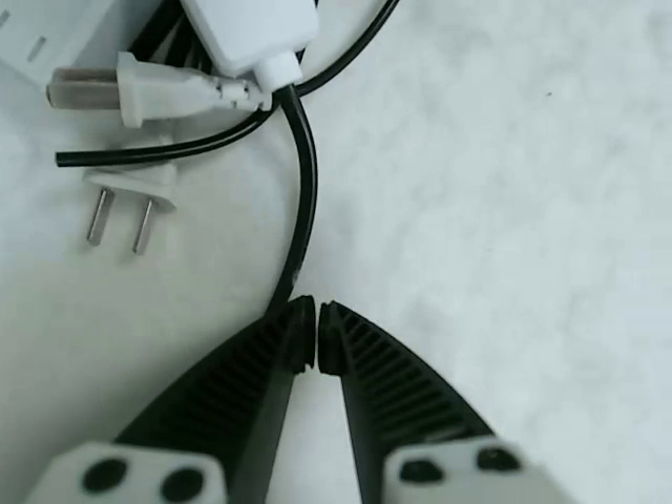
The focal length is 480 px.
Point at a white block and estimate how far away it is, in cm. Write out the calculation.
Position in the image: (253, 32)
Opposite edges: (200, 38), (313, 38)
Apparent size = 313 − 200 = 113 px
Physical size ≈ 2.7 cm
Depth = focal length × physical size ÷ apparent size = 480 × 2.7 ÷ 113 = 11.5 cm
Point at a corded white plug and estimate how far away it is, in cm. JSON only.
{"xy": [148, 88], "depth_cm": 11.7}
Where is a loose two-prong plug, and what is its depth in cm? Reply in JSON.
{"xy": [128, 183], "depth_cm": 13.4}
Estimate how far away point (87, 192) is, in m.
0.139
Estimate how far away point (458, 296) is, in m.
0.138
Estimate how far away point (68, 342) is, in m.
0.136
